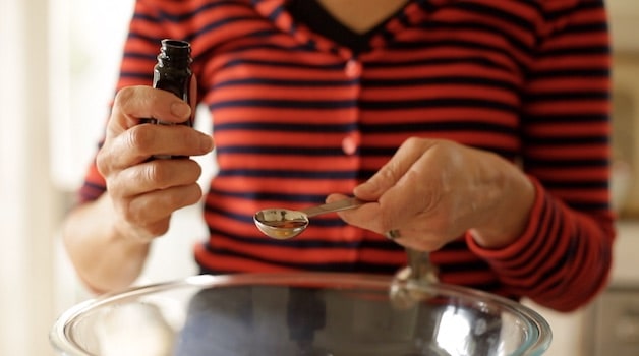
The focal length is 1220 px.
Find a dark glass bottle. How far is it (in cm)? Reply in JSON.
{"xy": [173, 77], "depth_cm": 92.1}
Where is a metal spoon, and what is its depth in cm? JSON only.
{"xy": [295, 218], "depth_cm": 96.7}
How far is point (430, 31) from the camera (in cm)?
131.7
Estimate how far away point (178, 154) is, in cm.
95.1
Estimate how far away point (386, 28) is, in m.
1.284
